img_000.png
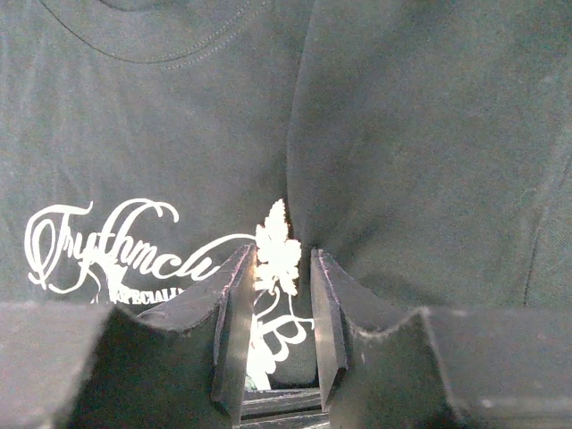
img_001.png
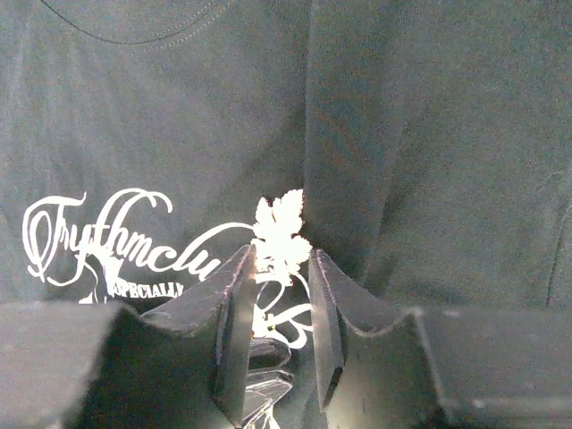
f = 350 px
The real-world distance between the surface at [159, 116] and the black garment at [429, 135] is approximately 12 cm.
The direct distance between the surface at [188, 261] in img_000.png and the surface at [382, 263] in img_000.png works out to 11 cm.
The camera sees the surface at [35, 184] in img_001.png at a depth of 22 cm.
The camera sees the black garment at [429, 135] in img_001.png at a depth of 13 cm.
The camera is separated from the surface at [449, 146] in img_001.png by 13 cm.
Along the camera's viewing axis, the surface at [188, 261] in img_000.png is 20 cm out.
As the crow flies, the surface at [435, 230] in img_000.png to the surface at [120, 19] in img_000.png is 18 cm.
